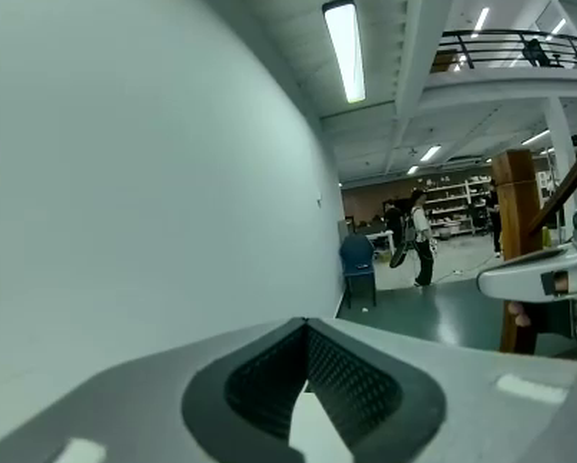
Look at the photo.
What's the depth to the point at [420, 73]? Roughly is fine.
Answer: 152 cm
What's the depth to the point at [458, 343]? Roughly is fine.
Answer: 128 cm
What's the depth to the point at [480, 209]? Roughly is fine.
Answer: 385 cm
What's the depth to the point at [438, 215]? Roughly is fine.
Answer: 418 cm
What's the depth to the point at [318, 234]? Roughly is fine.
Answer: 189 cm
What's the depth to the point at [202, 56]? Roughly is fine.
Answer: 67 cm
